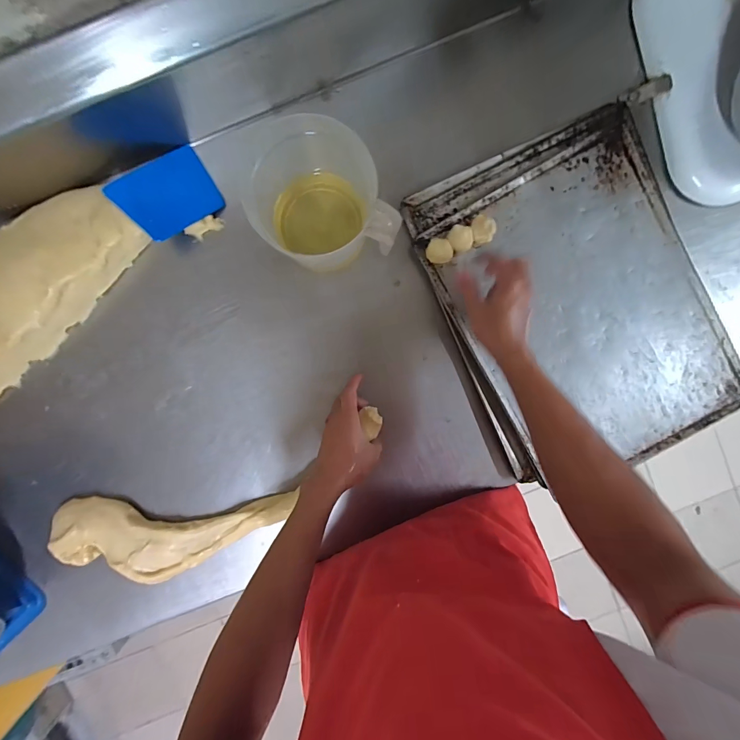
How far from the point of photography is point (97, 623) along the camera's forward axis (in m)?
0.576

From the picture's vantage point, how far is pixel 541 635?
0.835 feet

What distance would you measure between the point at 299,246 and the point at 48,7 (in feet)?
1.024

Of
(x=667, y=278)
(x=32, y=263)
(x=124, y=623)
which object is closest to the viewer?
(x=32, y=263)

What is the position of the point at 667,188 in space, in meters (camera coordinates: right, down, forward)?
(0.435, -0.264, 0.520)

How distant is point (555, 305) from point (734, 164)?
0.301m

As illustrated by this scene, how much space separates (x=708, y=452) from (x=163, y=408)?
73.56 inches

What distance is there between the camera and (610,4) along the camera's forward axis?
495 millimetres

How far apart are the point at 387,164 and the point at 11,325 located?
55.1 cm

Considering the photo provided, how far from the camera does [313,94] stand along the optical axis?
1.631 ft

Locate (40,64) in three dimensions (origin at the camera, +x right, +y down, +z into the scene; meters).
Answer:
(-0.322, -0.299, 0.348)

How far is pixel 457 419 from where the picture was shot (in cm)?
55.0

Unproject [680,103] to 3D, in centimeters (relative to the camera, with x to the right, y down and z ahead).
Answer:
(42.3, -36.2, 48.5)

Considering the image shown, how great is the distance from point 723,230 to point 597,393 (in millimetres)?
301

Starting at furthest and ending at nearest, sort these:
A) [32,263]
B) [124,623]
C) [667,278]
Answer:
1. [124,623]
2. [667,278]
3. [32,263]

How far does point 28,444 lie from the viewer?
54.4 centimetres

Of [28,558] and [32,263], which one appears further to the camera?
[28,558]

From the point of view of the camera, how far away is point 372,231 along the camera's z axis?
394mm

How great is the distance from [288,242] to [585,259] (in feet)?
1.399

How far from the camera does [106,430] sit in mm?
545

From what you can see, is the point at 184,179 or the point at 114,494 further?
the point at 114,494

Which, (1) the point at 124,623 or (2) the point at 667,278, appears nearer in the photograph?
(2) the point at 667,278

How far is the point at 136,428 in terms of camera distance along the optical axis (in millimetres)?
542
